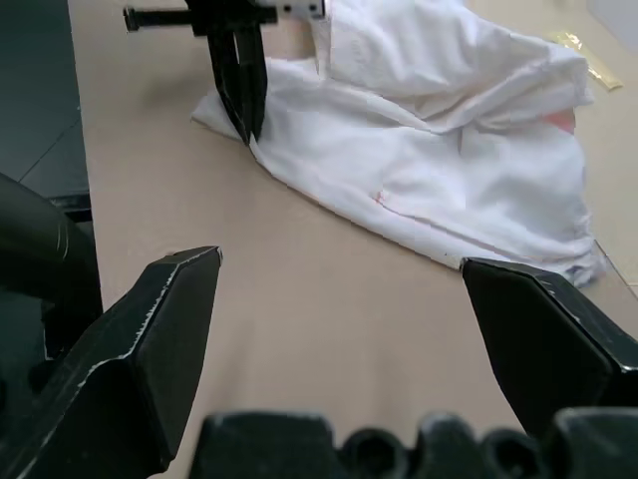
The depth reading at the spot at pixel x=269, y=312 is 21 cm.
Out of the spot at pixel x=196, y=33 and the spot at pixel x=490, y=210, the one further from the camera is the spot at pixel x=490, y=210.
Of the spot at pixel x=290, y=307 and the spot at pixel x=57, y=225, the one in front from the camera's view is the spot at pixel x=290, y=307.
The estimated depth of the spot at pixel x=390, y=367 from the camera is 22 cm.
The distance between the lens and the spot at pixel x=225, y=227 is 23 cm.
